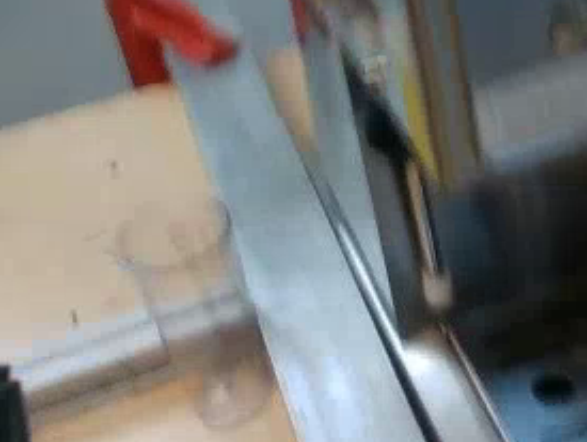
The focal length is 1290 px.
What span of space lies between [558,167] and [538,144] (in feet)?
0.531

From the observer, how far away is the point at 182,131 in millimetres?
849

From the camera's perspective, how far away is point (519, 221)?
565 mm

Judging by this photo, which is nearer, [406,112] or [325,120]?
[406,112]

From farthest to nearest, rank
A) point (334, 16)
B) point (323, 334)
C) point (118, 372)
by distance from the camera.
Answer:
1. point (118, 372)
2. point (323, 334)
3. point (334, 16)

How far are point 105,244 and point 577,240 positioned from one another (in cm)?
30.7

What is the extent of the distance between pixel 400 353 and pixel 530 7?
0.257 metres

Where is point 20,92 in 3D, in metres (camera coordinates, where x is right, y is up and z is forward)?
(-0.265, 0.126, 1.297)

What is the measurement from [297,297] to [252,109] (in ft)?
0.544

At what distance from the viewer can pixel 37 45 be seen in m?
1.291

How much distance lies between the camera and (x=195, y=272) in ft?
1.902

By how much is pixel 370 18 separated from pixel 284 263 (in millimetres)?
247

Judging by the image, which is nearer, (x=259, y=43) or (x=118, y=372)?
(x=118, y=372)

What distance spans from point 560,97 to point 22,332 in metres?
0.426

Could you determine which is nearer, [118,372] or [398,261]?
[398,261]

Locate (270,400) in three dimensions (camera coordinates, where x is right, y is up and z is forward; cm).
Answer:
(-1.1, -8.9, 65.5)

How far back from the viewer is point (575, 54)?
0.378 m

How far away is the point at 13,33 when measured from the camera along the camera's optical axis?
128.7 centimetres

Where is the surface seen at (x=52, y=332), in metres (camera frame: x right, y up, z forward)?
(-0.130, -0.060, 0.728)

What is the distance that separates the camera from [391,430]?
1.834 feet

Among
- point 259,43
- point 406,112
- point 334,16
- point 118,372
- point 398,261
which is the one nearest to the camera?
point 406,112

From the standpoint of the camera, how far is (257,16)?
3.193ft

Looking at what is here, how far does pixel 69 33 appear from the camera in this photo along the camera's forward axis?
128.7 cm
